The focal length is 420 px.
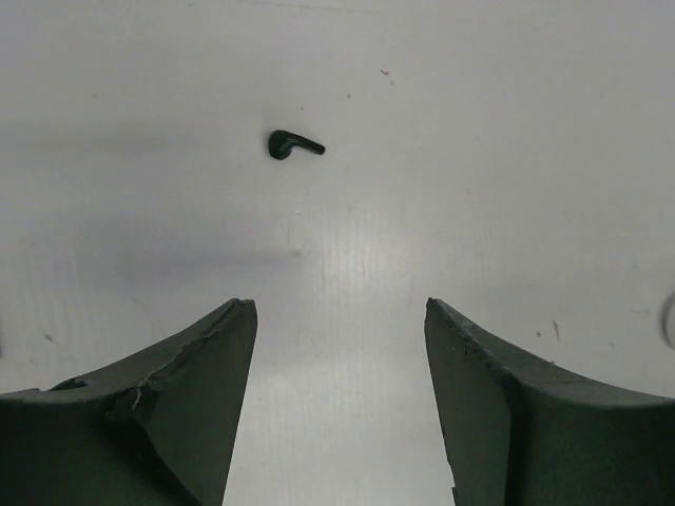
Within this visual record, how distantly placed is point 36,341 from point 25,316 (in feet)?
0.043

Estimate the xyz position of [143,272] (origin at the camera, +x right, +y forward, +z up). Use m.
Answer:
(-0.103, 0.218, -0.008)

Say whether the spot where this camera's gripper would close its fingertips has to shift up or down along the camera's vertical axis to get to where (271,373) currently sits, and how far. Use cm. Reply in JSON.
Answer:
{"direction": "down", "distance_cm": 5.0}

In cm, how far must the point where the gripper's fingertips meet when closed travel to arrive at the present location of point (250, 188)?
11.0

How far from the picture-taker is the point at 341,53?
0.787 feet

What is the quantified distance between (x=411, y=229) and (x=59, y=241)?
0.639 ft

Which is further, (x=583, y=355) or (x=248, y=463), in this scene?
(x=583, y=355)

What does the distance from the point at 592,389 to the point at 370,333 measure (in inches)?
7.47

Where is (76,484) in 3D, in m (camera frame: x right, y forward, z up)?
(-0.036, 0.057, -0.032)

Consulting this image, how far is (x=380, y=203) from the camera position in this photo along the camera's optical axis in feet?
0.831

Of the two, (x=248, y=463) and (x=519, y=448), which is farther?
(x=248, y=463)

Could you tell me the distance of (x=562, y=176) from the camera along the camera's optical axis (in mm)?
291

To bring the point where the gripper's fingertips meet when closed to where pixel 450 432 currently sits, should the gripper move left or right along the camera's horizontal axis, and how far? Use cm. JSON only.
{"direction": "right", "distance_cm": 3.1}

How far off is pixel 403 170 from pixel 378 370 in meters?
0.126

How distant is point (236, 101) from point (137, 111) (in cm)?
5.1

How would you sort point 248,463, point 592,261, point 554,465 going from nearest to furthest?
1. point 554,465
2. point 248,463
3. point 592,261

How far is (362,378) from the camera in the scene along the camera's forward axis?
0.847 feet

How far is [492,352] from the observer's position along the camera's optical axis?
0.306 feet

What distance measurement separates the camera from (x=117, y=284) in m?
0.215

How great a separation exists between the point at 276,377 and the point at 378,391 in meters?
0.066

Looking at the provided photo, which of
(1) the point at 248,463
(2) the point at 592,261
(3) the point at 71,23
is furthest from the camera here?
(2) the point at 592,261

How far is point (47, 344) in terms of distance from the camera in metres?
0.207

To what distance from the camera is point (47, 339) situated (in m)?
0.207

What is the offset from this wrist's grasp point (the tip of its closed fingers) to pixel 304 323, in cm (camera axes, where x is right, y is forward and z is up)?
(-2.0, 9.6, -2.1)

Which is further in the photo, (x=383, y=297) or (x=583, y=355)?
(x=583, y=355)

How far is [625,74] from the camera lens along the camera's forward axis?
0.990 feet

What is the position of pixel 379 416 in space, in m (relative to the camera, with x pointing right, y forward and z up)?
(0.026, 0.263, -0.102)
